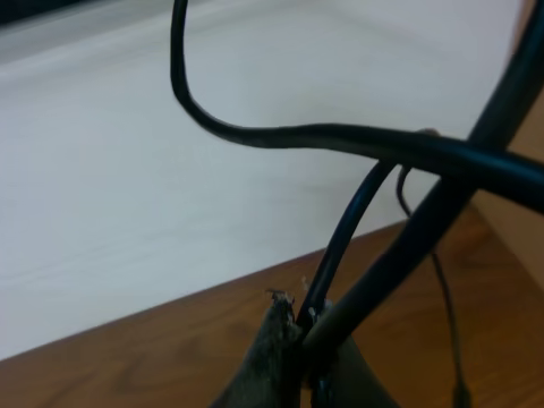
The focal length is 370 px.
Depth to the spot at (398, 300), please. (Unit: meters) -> It's 0.480 m away.
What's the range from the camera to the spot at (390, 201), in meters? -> It's roughly 0.516 m from the lens.
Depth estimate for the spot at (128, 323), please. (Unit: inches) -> I'd say 21.5 in.
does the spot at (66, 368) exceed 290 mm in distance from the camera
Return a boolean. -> True
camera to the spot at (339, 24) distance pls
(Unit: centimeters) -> Estimated at 31.3 cm.
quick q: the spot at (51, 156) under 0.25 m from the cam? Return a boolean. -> False
